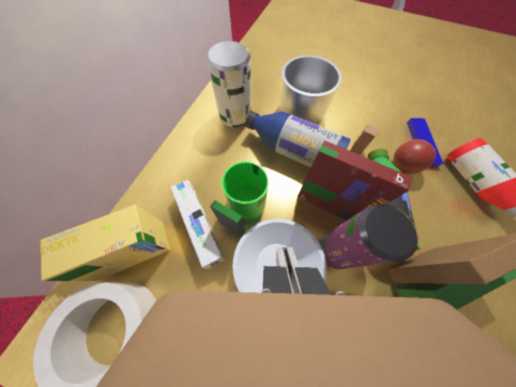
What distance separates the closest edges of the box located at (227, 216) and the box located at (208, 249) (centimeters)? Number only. 1.5
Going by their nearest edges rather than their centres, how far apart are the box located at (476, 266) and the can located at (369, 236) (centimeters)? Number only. 4.8
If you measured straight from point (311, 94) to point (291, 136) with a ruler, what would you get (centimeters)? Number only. 7.7
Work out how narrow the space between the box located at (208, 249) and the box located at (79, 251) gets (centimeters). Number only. 3.6
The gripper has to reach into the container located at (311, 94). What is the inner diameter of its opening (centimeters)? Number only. 9.2
